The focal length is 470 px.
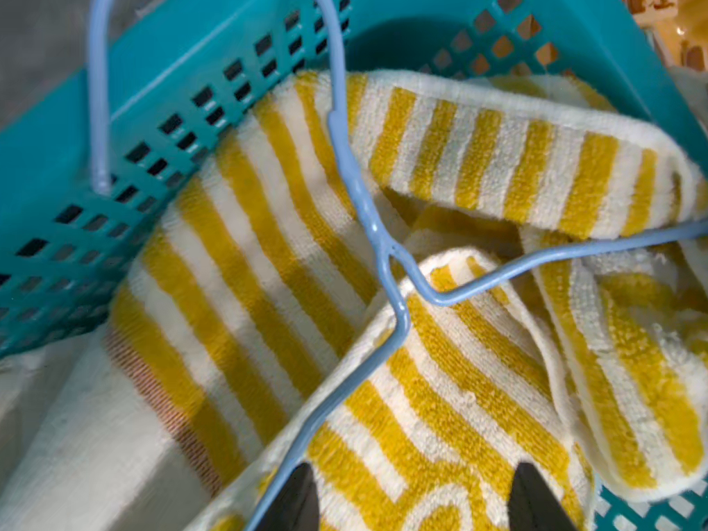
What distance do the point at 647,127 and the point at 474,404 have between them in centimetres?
9.5

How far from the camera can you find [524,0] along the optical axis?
14.0 centimetres

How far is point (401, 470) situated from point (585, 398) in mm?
59

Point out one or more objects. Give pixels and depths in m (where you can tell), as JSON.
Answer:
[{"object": "striped towel", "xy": [260, 260], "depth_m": 0.162}, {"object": "blue wire hanger", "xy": [382, 253]}]

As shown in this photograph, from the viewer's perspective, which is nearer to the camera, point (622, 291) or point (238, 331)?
point (622, 291)

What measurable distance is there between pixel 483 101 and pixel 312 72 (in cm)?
5.8

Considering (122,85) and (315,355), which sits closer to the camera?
(122,85)

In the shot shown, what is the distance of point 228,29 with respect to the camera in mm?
116

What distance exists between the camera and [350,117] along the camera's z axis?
0.150 metres

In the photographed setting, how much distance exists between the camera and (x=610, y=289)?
0.130 meters

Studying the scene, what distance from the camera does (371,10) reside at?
159 millimetres

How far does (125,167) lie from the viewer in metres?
0.130

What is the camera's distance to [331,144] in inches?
5.96

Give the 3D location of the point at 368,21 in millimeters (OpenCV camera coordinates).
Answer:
(6, -84, 164)

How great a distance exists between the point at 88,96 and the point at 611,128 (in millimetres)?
133

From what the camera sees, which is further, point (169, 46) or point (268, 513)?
point (169, 46)

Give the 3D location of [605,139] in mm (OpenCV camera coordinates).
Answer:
(72, -33, 123)

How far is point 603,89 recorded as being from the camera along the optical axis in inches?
5.63
